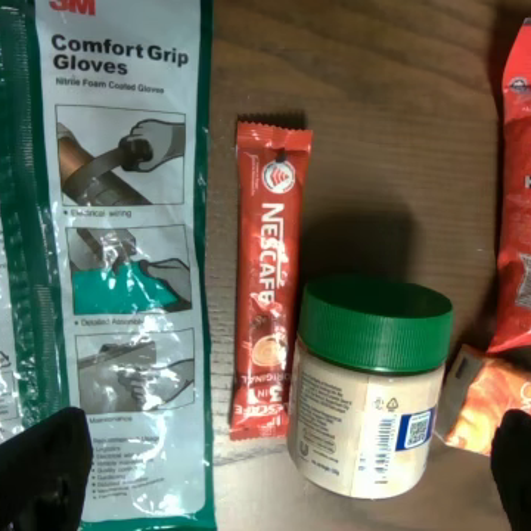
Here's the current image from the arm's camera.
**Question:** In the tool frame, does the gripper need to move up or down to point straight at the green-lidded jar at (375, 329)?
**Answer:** down

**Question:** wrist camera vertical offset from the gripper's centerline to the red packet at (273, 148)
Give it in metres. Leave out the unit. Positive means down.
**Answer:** -0.026

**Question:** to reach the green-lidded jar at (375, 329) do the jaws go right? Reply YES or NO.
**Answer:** YES

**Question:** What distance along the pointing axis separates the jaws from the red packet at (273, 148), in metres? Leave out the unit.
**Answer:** 0.140

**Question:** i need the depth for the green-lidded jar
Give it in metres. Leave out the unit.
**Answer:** 0.183

